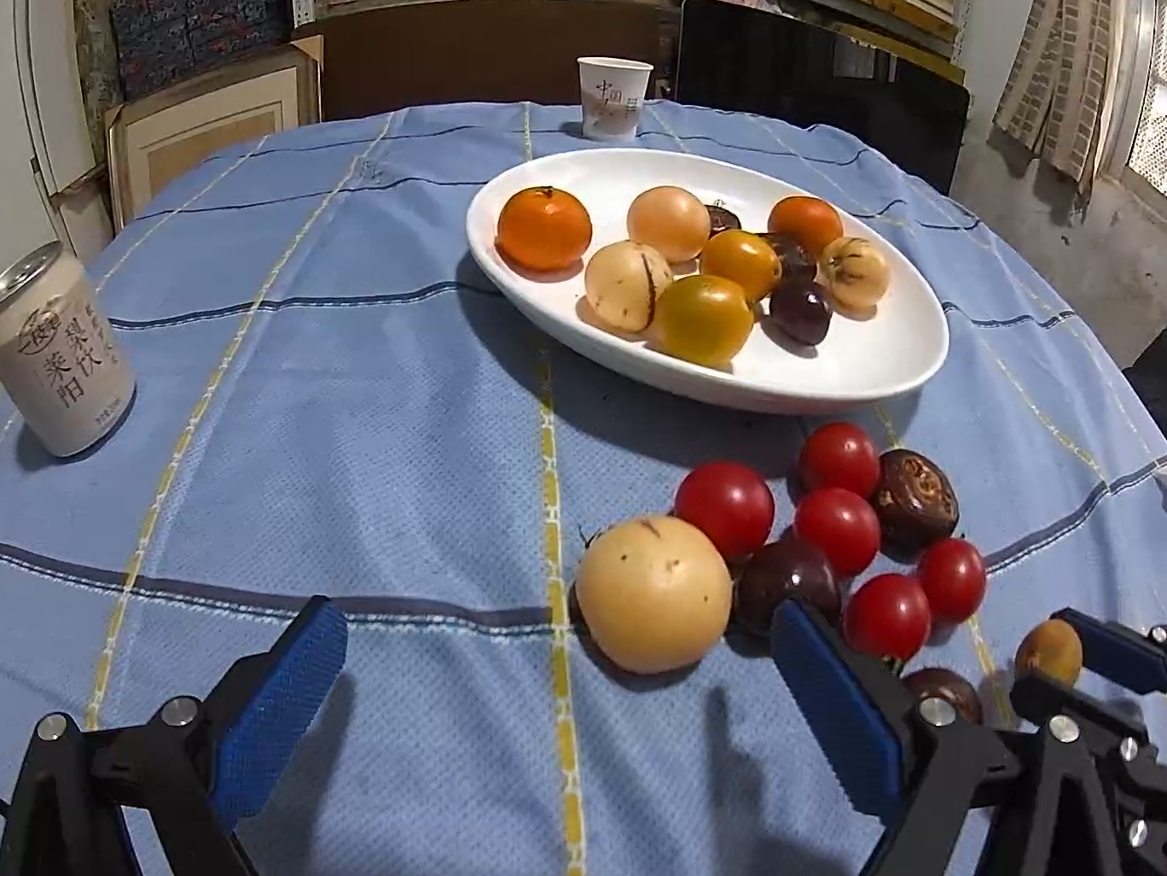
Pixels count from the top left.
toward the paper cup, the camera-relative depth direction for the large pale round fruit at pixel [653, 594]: farther
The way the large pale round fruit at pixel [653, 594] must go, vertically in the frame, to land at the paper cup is up.
